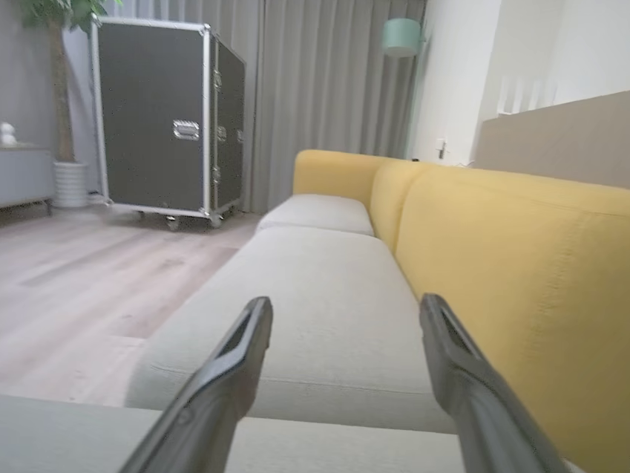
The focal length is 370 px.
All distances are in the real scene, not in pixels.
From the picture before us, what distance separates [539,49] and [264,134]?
248.2 centimetres

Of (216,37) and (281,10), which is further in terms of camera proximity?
(281,10)

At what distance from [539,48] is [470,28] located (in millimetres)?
498

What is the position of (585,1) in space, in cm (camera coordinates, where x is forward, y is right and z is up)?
(140.7, 104.7, 91.8)

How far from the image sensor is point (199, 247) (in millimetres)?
2388

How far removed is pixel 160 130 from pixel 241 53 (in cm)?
138.6

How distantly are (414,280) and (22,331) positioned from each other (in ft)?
4.318

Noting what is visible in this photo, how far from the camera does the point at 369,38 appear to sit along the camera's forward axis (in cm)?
341.2

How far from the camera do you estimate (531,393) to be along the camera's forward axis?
1.625 feet

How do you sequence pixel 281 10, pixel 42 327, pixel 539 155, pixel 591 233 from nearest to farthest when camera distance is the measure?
1. pixel 591 233
2. pixel 539 155
3. pixel 42 327
4. pixel 281 10

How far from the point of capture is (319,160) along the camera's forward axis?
2.814 metres

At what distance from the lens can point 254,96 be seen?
11.630 ft

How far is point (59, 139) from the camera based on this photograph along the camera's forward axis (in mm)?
3067

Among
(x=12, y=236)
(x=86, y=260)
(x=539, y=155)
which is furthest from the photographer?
(x=12, y=236)

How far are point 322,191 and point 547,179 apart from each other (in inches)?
85.79

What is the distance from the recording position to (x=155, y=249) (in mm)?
2238

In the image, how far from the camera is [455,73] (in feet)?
7.026

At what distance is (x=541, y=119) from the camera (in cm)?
113.5

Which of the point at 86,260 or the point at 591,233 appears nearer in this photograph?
the point at 591,233

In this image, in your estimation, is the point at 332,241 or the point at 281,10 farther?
the point at 281,10

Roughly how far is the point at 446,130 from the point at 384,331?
5.865ft

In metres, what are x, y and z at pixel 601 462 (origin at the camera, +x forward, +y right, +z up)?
(0.489, 0.442, -0.347)

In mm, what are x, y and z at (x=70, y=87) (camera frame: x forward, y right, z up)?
(3244, -2016, 1217)
